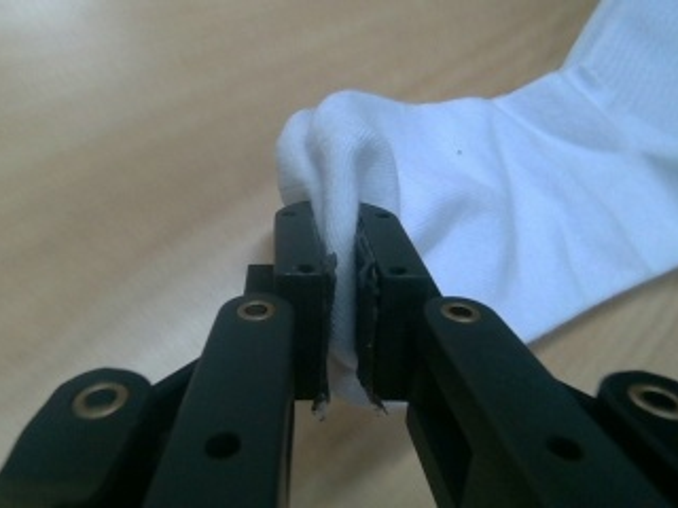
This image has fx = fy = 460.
Input: Distance from camera to the spot at pixel 5,288: does it exceed 6.2 centimeters?
Output: Yes.
Input: farther from camera: the spot at pixel 388,314 or the spot at pixel 259,28?
Output: The spot at pixel 259,28.
Input: From the camera's point of view, which is nearer: the spot at pixel 458,252 or the spot at pixel 268,384?
Output: The spot at pixel 268,384.
Input: Find the depth of the spot at pixel 145,291. Give it in centimetres.
Output: Roughly 12.6 centimeters.
Input: Estimate the true distance between the spot at pixel 5,288 and the spot at pixel 145,291. Give it in centimetres.
Output: Roughly 3.7 centimeters.
Input: depth of the spot at pixel 100,178
Give it in centimetres.
Output: Roughly 13.7 centimeters.
